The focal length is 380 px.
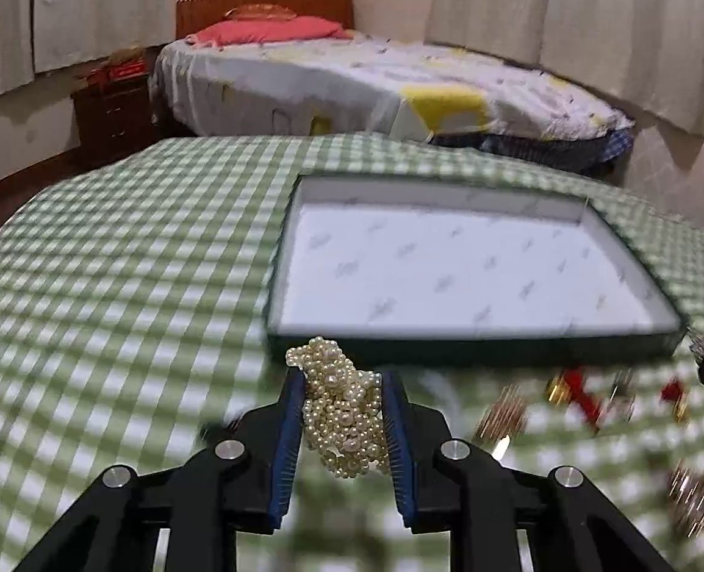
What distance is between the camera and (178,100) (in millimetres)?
1606

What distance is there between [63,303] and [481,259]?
14.22 inches

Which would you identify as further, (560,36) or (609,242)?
(560,36)

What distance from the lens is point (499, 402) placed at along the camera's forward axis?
0.198 meters

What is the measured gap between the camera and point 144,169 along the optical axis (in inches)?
17.50

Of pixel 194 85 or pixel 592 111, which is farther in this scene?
pixel 194 85

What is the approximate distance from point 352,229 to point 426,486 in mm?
288

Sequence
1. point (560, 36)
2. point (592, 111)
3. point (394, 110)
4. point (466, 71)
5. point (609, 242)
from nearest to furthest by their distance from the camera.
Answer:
point (609, 242) < point (394, 110) < point (466, 71) < point (592, 111) < point (560, 36)

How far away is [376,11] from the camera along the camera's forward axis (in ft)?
7.249

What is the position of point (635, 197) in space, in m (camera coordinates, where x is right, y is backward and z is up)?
(0.554, -0.563, 0.172)

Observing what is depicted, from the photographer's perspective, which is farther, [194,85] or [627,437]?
[194,85]

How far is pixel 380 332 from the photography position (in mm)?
200

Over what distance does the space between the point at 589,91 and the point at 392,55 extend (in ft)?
3.261

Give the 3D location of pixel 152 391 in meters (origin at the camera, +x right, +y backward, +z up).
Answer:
(-0.119, -0.197, -0.064)

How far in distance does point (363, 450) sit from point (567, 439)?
0.499ft

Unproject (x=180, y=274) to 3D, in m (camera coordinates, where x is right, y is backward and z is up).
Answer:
(-0.138, -0.281, 0.010)

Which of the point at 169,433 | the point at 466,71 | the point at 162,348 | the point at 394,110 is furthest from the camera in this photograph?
the point at 466,71

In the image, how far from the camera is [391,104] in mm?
586

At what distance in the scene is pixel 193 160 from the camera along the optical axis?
462 mm

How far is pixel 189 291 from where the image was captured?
10.48 inches

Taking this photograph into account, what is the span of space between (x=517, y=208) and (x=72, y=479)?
45.0 cm

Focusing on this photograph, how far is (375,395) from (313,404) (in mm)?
20

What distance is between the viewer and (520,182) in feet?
1.477
